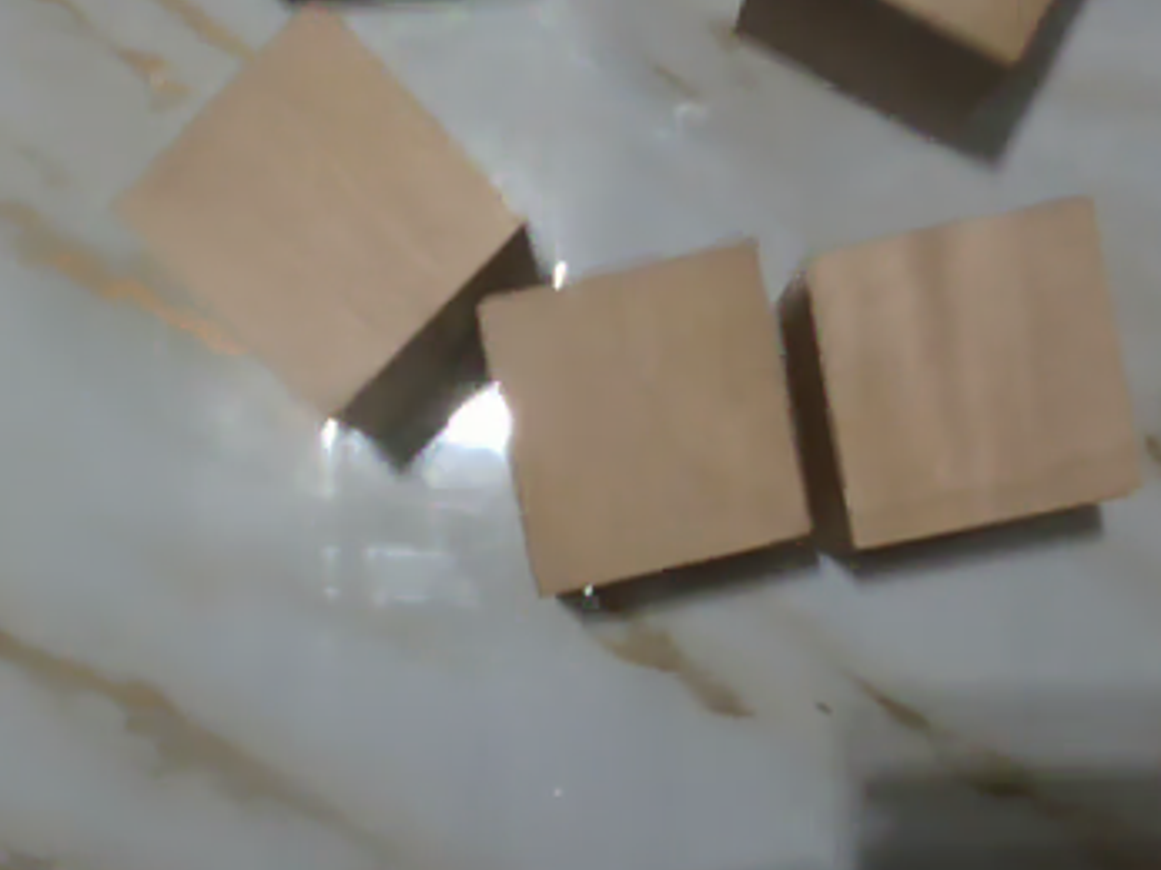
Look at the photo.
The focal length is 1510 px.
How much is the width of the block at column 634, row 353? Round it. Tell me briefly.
It measures about 6 cm.
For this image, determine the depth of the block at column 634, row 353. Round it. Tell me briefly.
30 cm, roughly.
